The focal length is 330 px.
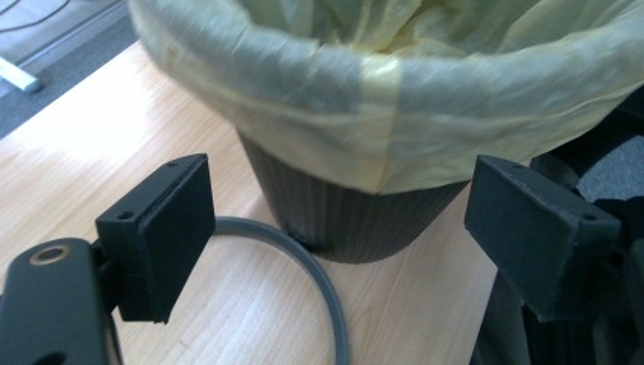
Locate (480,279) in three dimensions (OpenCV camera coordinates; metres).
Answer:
(0.163, 0.099, 0.336)

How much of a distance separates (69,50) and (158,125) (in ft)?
4.82

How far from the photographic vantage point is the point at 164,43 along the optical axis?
137mm

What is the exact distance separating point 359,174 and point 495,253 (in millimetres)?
63

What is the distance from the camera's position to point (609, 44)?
109 mm

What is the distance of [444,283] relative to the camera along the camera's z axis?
0.33 metres

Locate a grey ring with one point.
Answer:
(324,280)

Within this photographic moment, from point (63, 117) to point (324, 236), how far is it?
41.1cm

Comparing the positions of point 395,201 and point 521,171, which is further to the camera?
point 395,201

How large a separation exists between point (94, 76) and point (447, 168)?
21.31 inches

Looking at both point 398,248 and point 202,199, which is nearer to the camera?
point 202,199

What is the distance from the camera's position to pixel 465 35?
26.6cm

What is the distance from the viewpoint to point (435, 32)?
271mm

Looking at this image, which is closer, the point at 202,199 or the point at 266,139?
the point at 202,199

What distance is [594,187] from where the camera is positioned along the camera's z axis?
3.714 feet

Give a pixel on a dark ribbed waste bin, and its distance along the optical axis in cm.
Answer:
(357, 221), 23.3 cm

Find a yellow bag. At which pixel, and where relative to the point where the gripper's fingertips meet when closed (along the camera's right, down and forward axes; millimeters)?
(395, 114), offset (20, -18, 4)

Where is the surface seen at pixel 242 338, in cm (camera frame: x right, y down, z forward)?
(-7.5, 14.6, 30.7)

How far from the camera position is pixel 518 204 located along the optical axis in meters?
0.08

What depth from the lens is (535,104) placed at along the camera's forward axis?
0.367 feet
